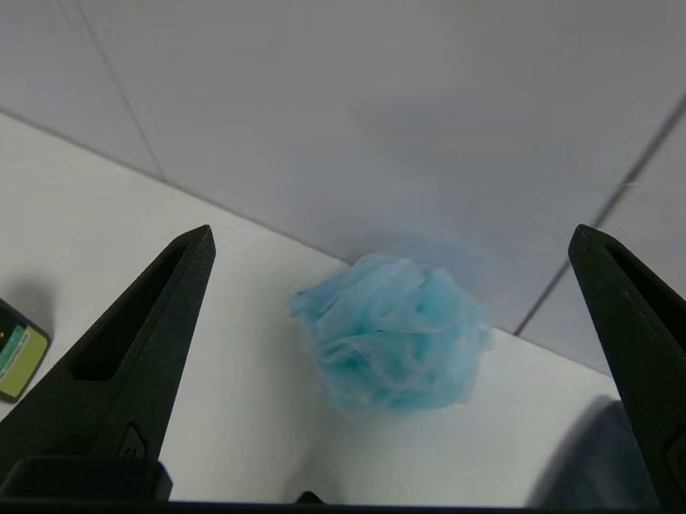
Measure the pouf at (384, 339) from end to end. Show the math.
Physical span ≈ 13.9 cm
Endpoints: (316, 368), (478, 302)
Span in pixels = sqrt((478 - 316)^2 + (368 - 302)^2) = 175 px
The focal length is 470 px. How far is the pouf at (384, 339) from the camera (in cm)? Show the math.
Distance = focal length * physical span / span in pixels = 470 * 13.9 / 175 = 37.3 cm
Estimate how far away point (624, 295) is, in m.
0.100
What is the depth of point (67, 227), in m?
0.486
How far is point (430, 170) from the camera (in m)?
0.327
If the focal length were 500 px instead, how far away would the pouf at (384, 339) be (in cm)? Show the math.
Distance = focal length * physical span / span in pixels = 500 * 13.9 / 175 = 39.7 cm
